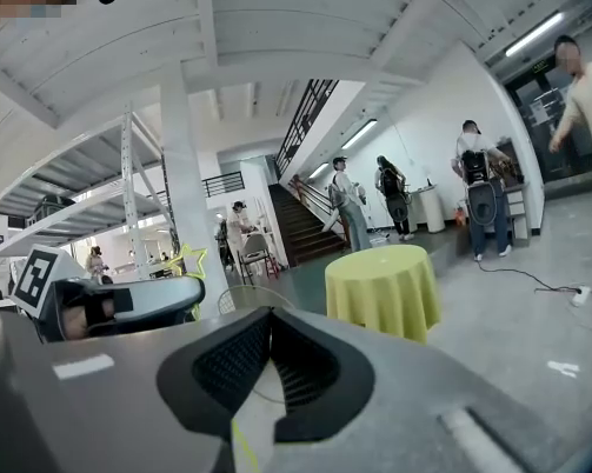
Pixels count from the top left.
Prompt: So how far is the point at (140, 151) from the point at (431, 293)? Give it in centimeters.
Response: 195.3

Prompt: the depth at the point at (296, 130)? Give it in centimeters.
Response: 460.9

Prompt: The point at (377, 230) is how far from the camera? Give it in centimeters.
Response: 454.9

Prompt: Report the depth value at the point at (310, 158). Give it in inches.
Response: 171.3

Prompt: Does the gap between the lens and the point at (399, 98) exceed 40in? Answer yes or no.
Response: yes

